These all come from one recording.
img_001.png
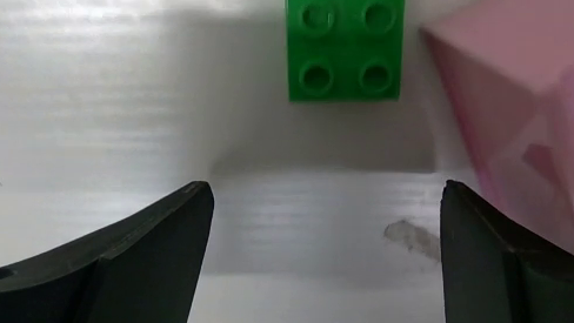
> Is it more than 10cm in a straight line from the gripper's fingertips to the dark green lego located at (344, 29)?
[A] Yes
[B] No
[B] No
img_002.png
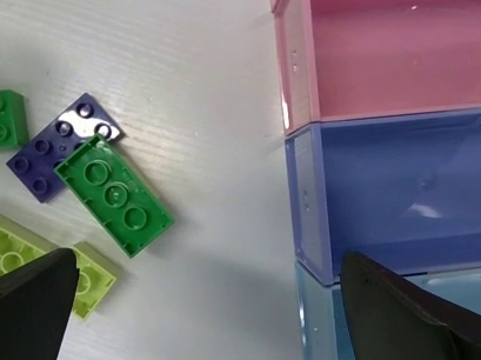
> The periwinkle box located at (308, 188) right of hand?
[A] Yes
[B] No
[A] Yes
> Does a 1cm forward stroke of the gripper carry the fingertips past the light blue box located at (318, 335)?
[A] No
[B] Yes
[A] No
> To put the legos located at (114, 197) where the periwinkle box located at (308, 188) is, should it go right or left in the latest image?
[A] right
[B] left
[A] right
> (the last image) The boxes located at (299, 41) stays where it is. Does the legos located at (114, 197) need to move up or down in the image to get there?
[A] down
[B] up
[B] up
